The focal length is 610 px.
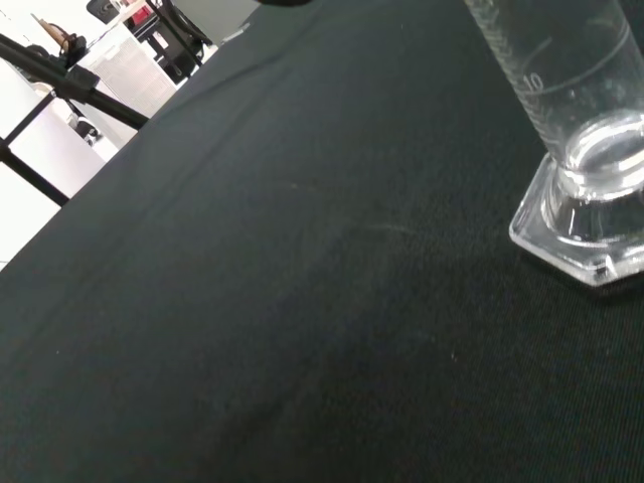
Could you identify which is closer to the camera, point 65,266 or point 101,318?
point 101,318

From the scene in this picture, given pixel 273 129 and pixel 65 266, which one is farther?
pixel 65 266

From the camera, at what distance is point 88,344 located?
0.315m

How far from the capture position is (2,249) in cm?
185.5

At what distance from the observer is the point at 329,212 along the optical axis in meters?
0.260

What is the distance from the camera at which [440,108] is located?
0.270 meters

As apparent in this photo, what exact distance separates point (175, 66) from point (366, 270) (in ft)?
11.048

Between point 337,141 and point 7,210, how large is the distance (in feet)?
6.392

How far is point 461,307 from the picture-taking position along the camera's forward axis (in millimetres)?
170

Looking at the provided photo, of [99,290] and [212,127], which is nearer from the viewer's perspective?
[99,290]

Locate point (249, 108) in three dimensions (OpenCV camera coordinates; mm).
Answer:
(-58, -103, 472)

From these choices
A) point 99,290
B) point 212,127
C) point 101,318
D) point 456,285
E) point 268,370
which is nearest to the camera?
point 456,285

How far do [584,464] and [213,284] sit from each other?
0.621 feet

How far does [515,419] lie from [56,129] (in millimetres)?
2498

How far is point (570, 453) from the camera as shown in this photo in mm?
122

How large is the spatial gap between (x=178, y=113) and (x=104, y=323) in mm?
351

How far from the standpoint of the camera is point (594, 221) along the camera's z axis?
15.3 cm

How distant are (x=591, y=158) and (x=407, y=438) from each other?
0.267 feet

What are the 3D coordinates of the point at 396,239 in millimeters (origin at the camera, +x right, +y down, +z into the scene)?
(25, -1, 214)

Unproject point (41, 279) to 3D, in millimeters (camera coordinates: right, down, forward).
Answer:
(-214, 28, 469)

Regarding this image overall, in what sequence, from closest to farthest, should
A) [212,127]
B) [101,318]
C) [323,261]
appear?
[323,261] → [101,318] → [212,127]

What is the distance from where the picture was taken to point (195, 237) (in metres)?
0.335

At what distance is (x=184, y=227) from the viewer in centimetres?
35.9
